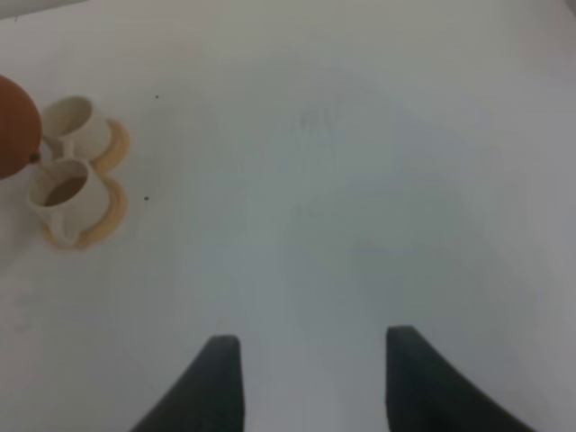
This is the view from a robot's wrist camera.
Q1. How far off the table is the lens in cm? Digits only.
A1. 36.9

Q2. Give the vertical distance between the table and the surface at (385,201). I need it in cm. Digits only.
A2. 0.0

